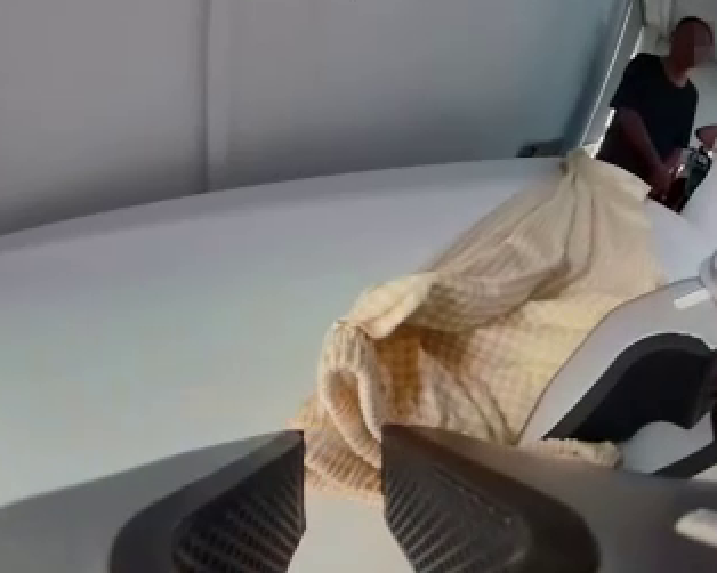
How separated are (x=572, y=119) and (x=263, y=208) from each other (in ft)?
5.46

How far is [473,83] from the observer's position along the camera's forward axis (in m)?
0.61

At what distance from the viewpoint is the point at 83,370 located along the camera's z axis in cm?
15.0

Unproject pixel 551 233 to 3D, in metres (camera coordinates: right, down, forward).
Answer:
(0.216, -0.057, 0.359)

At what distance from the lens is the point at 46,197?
234mm

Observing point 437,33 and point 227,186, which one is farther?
point 437,33

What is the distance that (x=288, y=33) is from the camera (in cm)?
31.3

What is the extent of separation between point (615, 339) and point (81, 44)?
0.41m

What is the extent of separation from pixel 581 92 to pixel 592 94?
1.116ft

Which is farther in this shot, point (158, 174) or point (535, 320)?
point (158, 174)

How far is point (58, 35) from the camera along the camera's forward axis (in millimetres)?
172

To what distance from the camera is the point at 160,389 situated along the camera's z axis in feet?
0.51

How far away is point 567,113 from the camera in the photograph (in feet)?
4.13

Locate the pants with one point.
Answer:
(482,316)

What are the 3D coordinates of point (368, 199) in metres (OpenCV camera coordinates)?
(0.012, -0.098, 0.381)

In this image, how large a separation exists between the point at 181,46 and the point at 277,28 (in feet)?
0.35

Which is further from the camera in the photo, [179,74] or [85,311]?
[179,74]

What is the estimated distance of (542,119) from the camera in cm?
104.3
